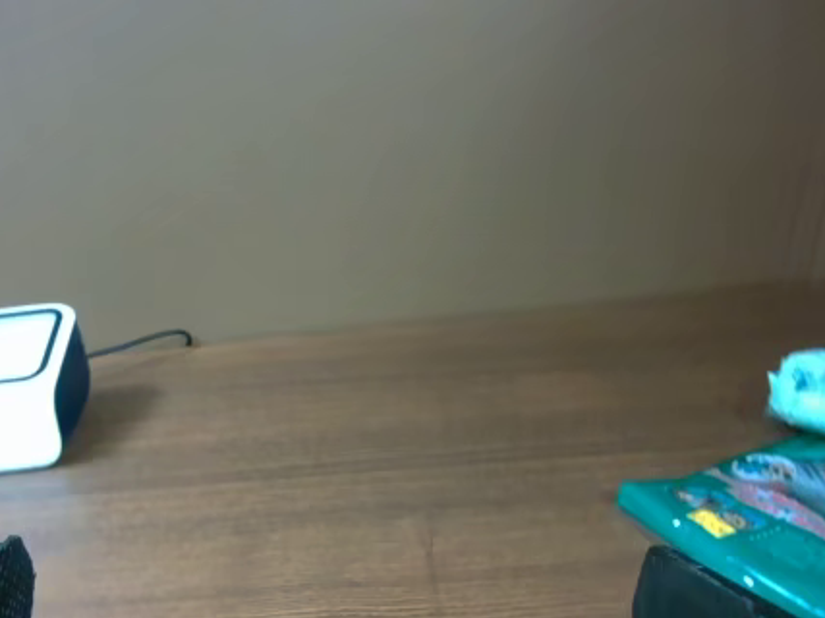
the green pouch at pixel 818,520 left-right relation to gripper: Right
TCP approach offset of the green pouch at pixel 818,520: 18.9 cm
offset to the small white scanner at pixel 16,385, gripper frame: 23.4 cm left / 14.4 cm down / 32.7 cm forward
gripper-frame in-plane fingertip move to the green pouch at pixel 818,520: 25.4 cm right / 14.9 cm down
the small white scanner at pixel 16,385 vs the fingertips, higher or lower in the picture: Higher
